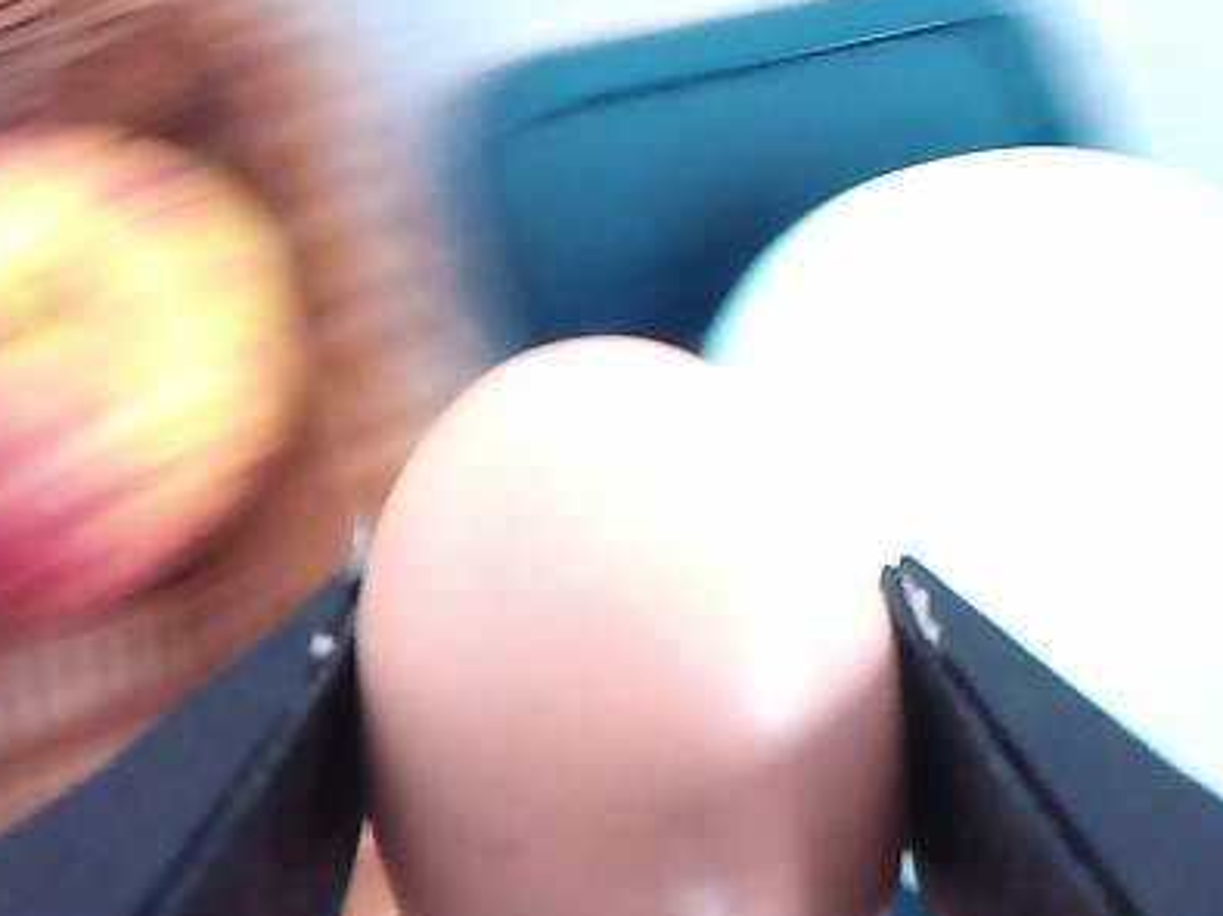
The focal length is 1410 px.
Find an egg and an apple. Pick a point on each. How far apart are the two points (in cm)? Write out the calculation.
Egg: at (628, 653), depth ≈ 9.7 cm
Apple: at (17, 367), depth ≈ 19.9 cm
Difference across the image ≈ 8.8 cm
Depth difference = 19.9 − 9.7 = 10.2 cm
Distance = √(difference across the image² + depth difference²) = √(8.8² + 10.2²) = 13.5 cm
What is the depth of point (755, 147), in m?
0.337
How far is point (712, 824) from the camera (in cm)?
9.7
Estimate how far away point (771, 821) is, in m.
0.098
